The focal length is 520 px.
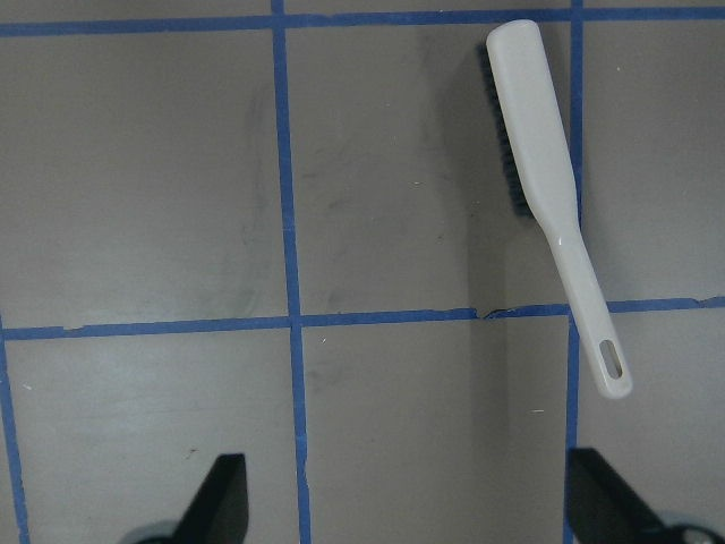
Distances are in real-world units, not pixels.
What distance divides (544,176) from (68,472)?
46.1 centimetres

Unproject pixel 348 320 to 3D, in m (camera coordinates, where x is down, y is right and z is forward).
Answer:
(0.044, -0.018, 0.442)

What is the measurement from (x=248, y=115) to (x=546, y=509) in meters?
0.432

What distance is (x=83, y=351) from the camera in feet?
1.425

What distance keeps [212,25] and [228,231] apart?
0.522 feet

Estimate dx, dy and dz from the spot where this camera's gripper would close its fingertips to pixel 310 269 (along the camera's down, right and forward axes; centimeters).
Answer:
(-6.0, -5.9, 27.4)

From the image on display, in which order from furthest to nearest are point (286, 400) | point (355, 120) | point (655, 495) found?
point (655, 495)
point (286, 400)
point (355, 120)

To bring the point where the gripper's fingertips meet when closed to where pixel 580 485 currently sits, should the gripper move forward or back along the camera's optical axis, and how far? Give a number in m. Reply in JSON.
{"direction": "back", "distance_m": 0.024}

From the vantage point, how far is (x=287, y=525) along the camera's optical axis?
466 millimetres

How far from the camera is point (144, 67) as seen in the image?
0.405 metres

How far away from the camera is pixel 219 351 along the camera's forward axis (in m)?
0.440

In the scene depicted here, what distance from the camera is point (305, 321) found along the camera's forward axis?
44.0 cm

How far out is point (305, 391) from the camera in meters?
0.449

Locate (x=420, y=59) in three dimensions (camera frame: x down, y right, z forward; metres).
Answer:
(-0.166, 0.041, 0.414)

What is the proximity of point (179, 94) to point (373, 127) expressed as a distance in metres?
0.154

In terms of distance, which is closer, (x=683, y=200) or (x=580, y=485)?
(x=580, y=485)

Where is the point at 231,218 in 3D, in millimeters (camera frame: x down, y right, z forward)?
(-41, -112, 425)

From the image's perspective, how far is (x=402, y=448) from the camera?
18.13 inches

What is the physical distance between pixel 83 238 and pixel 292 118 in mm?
195

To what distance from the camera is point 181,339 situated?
43.7 centimetres

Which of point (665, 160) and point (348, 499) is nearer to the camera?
point (665, 160)

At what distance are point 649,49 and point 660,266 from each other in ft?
0.589

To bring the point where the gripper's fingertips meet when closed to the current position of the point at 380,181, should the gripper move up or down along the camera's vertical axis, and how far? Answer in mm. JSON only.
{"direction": "up", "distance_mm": 131}

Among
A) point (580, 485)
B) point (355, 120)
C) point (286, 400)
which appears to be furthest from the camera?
point (286, 400)

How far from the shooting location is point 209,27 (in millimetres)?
403

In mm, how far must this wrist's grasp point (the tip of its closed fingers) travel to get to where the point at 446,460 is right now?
329

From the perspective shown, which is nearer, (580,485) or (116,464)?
(580,485)
